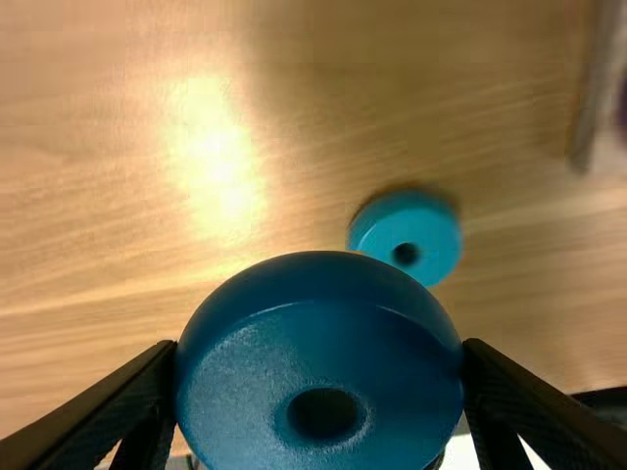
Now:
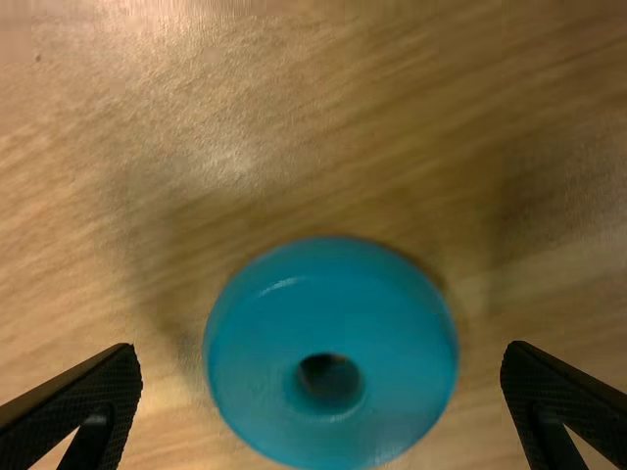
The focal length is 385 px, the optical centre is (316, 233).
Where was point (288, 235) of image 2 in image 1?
[395, 188]
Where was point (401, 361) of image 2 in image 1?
[438, 250]
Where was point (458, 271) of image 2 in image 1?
[463, 216]
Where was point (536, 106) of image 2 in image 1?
[515, 151]
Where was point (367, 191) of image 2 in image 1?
[436, 174]
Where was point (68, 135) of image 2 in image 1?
[309, 124]
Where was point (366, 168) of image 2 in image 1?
[439, 165]
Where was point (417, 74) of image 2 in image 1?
[473, 130]
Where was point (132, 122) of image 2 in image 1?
[343, 125]
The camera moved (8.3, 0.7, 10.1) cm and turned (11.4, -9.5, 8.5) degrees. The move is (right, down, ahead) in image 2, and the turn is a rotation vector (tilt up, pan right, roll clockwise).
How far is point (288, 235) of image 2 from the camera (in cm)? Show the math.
Same point in image 1: (395, 188)
Lens distortion: small
Without the rotation = (395, 188) rotated by (-11.4, 9.5, -8.5) degrees = (461, 248)
Shift in x = 461 - 288 = 173 px
Pixels from centre = 461 - 316 = 145 px
Depth = (focal length × move right - pixels from centre × move ahead) / shift = (385 × 8.3 - 145 × 10.1) / 173 = (3195.5 - 1464.5) / 173 = 1731 / 173 = 10.0 cm
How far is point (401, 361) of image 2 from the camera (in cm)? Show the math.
Same point in image 1: (438, 250)
Lens distortion: small
Without the rotation = (438, 250) rotated by (-11.4, 9.5, -8.5) degrees = (524, 307)
Shift in x = 524 - 401 = 123 px
Pixels from centre = 524 - 316 = 208 px
Depth = (focal length × move right - pixels from centre × move ahead) / shift = (385 × 8.3 - 208 × 10.1) / 123 = (3195.5 - 2100.8) / 123 = 1094.7 / 123 = 8.9 cm
